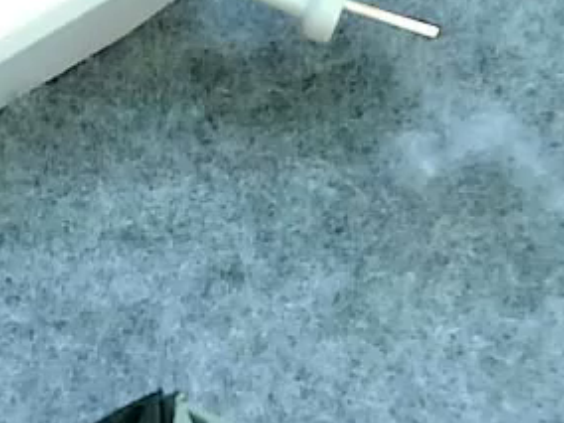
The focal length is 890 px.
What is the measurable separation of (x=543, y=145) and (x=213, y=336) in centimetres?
5.6

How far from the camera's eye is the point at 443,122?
137 mm

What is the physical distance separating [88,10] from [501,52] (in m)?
0.061

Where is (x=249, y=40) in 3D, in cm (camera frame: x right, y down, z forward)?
(-0.5, -2.5, 13.7)

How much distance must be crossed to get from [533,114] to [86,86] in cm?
6.6

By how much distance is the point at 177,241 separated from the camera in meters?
0.132

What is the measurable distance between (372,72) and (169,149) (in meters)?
0.032

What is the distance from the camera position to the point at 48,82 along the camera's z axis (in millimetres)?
135

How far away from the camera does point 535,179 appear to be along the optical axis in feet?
0.448

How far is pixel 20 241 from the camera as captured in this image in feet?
0.428

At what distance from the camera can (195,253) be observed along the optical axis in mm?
132

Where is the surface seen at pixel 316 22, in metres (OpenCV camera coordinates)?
(0.004, -0.025, 0.124)

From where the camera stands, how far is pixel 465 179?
0.136 metres

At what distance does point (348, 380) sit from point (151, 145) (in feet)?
0.148

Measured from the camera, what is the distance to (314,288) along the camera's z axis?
0.132 metres

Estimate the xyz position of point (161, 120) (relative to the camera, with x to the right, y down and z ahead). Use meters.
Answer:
(-0.018, -0.014, 0.135)

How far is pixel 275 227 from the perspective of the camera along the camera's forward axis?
133 millimetres
